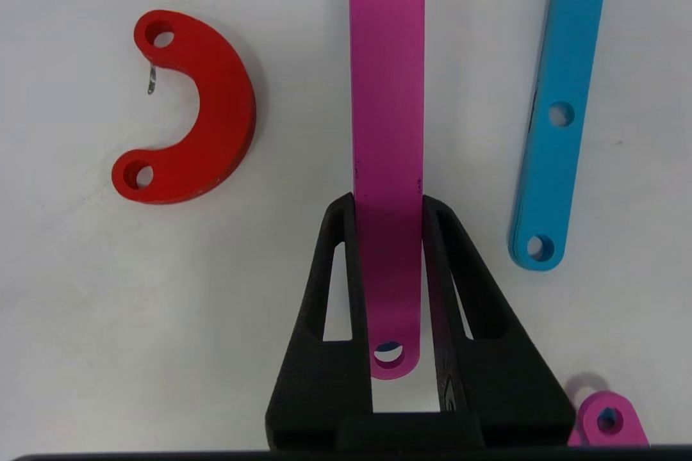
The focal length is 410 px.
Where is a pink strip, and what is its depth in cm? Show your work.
Position in the image: (387, 129)
Endpoints: (354, 190), (422, 190)
Size in pixels = 422 - 354 = 68 px
Real size: about 1.9 cm
Depth = focal length * real size / size in pixels = 410 * 1.9 / 68 = 11.5 cm
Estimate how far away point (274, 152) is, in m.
0.153
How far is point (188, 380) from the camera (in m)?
0.145
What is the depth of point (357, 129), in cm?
11.3
